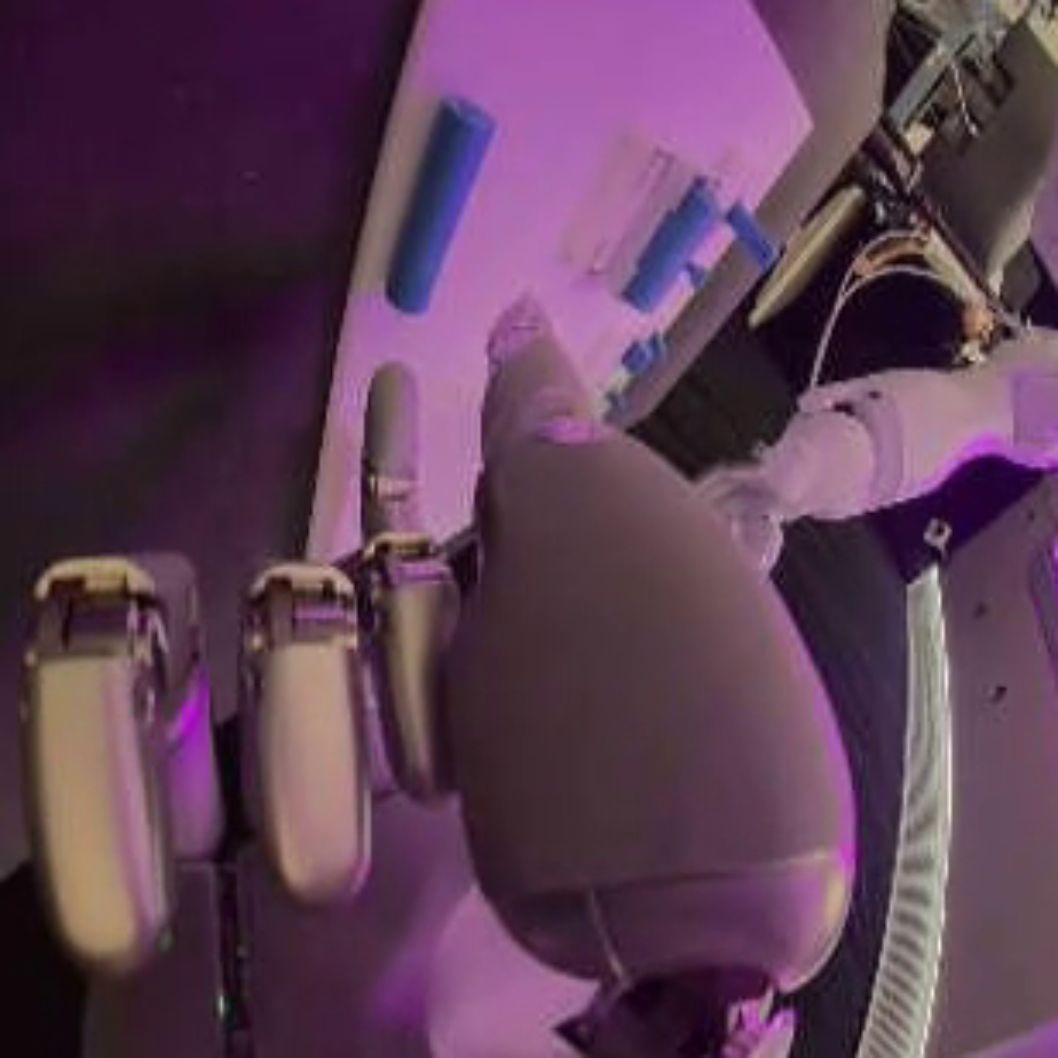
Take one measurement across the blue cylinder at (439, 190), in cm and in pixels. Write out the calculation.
Actual span ≈ 5.0 cm
Edges: (395, 308), (471, 106)
Apparent span = √((471 - 395)² + (308 - 106)²) = 216 px
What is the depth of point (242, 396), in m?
0.133
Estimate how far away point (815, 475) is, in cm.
37.2
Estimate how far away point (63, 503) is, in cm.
10.4
